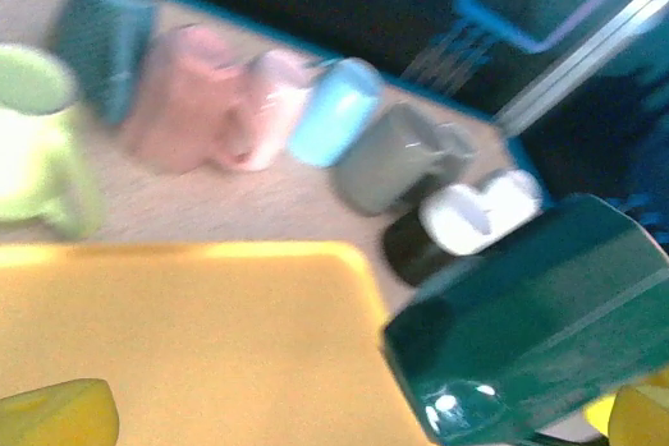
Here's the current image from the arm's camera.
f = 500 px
<question>If a sonar at the camera pinged, whose echo would come back first, the glossy dark green ceramic mug seen at (574, 307) or the lime mug seen at (14, 166)?</question>
<answer>The glossy dark green ceramic mug.</answer>
<question>Would a student be correct in claiming the camera is closer to the lime mug seen at (14, 166) than to the glossy dark green ceramic mug seen at (574, 307)?</question>
<answer>No.</answer>
<question>Pushing the glossy dark green ceramic mug seen at (574, 307) over toward the lime mug seen at (14, 166): left or right, camera view?</question>
<answer>Left.</answer>
<question>To make more packing room between the gripper and the lime mug seen at (14, 166), which direction should the lime mug seen at (14, 166) be pushed, as seen from the camera, left or right?</question>
<answer>Left.</answer>
<question>For a grab at the centre of this view, which way would the grab be too far relative to the glossy dark green ceramic mug seen at (574, 307), right or left?</question>
<answer>Left.</answer>
